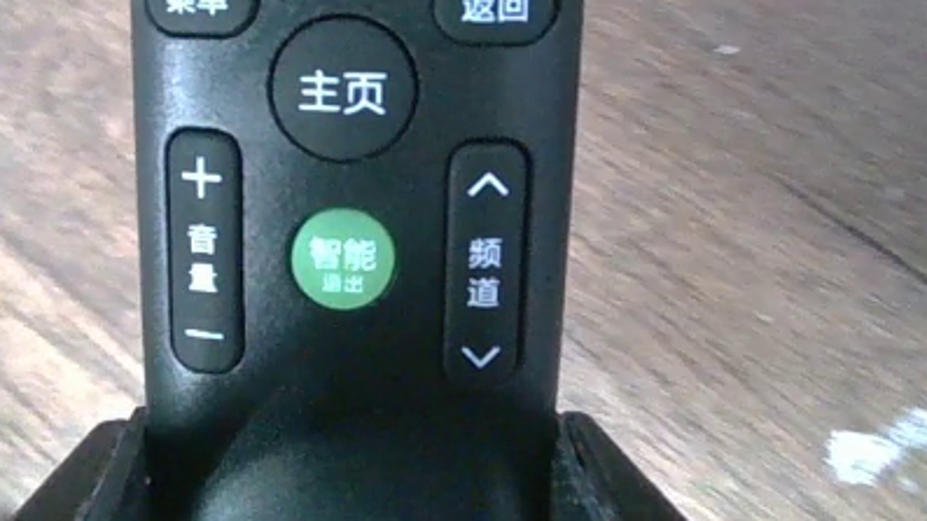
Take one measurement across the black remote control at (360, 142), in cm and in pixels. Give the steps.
Actual size ≈ 3.7 cm
Edges: (138, 142), (573, 142)
Size in the image = 573 - 138 = 435 px
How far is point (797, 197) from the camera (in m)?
0.16
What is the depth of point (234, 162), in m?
0.08
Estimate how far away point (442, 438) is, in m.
0.08
